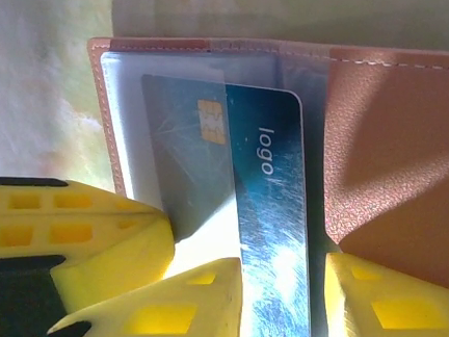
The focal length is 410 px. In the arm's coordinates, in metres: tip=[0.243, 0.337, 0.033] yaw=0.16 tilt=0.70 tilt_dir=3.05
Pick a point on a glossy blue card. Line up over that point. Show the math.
Glossy blue card: pixel (268, 178)
Where the gripper would land: (303, 258)
Offset right in the image ≈ -0.010 m
Offset up in the image ≈ 0.019 m
Image right, in the arm's axes = (cos(yaw), sin(yaw)) = (cos(0.16), sin(0.16)) = (0.987, 0.159)
Image up, in the arm's axes = (-sin(yaw), cos(yaw)) = (-0.159, 0.987)
Move = offset right × image right + offset up × image up = -0.010 × (0.987, 0.159) + 0.019 × (-0.159, 0.987) = (-0.013, 0.017) m
Goal = tip + move = (0.243, 0.337) + (-0.013, 0.017) = (0.230, 0.354) m
Length of the move = √((-0.013)² + 0.017²) = 0.021 m
Already lined up (within 0.02 m)? 0.021 ≥ 0.02, so no
